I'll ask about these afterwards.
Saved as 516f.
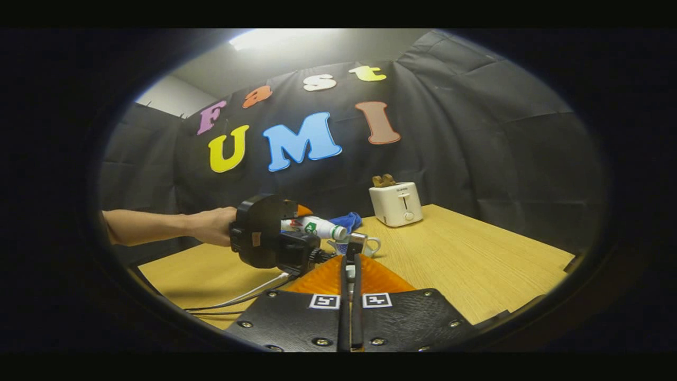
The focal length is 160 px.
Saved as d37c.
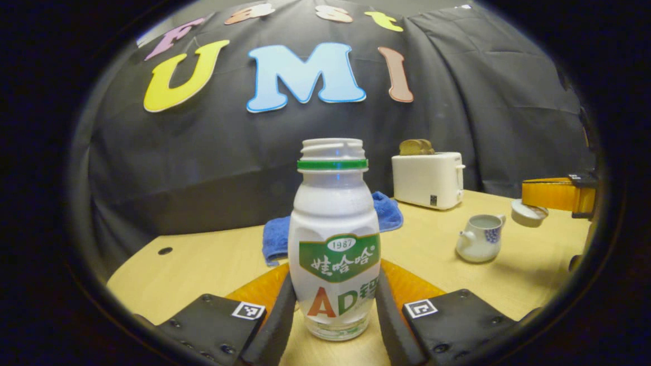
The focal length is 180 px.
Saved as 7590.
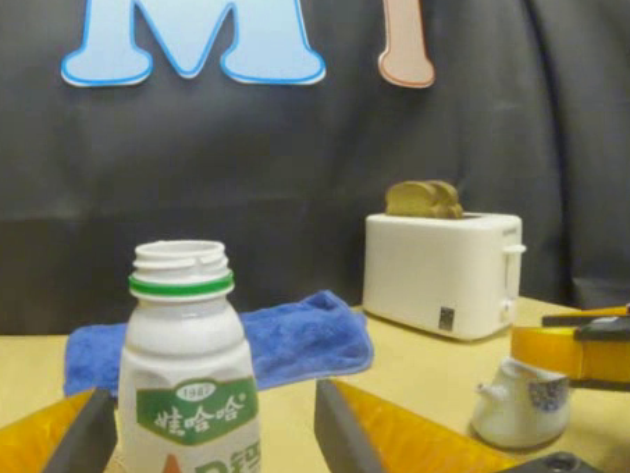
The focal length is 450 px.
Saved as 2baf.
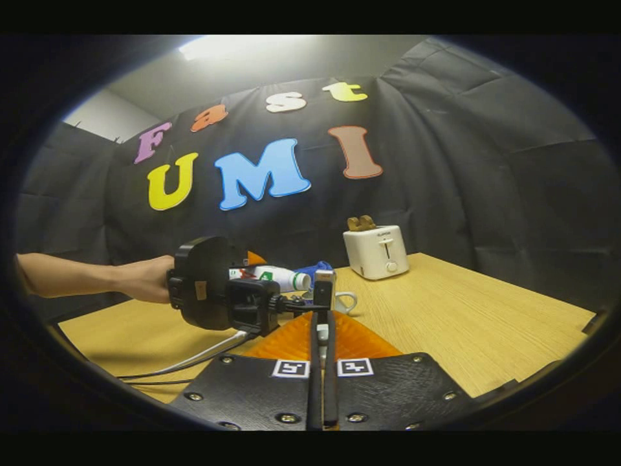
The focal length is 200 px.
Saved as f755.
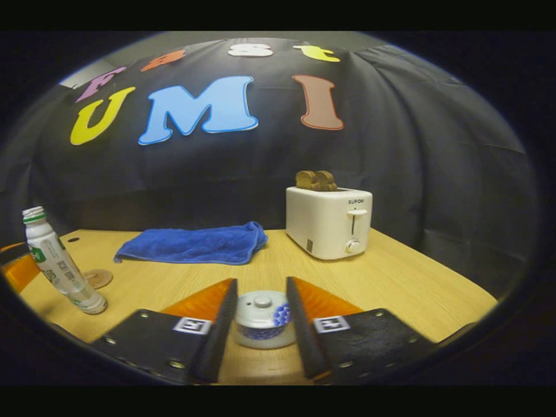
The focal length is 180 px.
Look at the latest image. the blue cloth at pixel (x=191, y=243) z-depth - 33.2 cm
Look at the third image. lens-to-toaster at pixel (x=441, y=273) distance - 56.9 cm
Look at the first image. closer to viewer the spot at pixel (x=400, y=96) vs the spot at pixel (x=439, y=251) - the spot at pixel (x=439, y=251)
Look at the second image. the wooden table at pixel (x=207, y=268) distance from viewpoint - 28.2 cm
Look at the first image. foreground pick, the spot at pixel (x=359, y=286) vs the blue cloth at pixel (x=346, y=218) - the spot at pixel (x=359, y=286)
